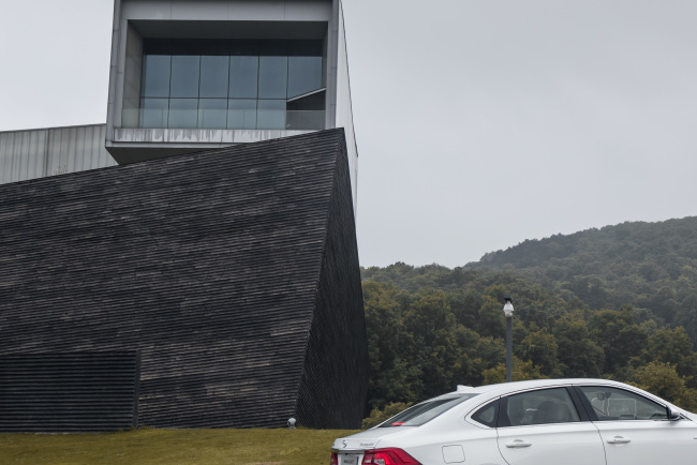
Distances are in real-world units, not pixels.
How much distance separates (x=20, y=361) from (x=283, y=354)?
25.5ft

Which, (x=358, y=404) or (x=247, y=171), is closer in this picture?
(x=247, y=171)

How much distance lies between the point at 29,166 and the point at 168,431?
107 feet

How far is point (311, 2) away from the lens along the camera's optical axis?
39674 millimetres

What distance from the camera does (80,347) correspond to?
96.0ft

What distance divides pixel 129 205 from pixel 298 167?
237 inches

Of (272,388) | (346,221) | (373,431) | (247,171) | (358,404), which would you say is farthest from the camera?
(358,404)

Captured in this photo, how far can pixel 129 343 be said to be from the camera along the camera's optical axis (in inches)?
1127

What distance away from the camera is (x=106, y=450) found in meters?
22.3

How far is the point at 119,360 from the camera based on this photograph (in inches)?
1037

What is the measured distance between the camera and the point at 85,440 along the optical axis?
24.0 metres

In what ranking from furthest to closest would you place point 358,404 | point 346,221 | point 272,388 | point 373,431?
1. point 358,404
2. point 346,221
3. point 272,388
4. point 373,431

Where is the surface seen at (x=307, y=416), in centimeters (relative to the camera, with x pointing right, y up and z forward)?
(-120, -534, 2653)

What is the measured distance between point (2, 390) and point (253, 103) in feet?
55.6

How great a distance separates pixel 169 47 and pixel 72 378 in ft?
63.0

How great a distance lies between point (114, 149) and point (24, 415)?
49.5ft

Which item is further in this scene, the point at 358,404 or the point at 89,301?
the point at 358,404

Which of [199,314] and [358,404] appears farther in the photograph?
[358,404]

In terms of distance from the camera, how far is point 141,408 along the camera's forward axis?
1041 inches

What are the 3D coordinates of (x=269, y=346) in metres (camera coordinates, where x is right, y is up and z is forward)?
(-2.29, -3.32, 26.71)

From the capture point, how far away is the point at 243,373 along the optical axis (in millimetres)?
26390

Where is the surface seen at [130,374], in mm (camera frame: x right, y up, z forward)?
(-6160, -4020, 26065)

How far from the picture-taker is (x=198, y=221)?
99.5 feet
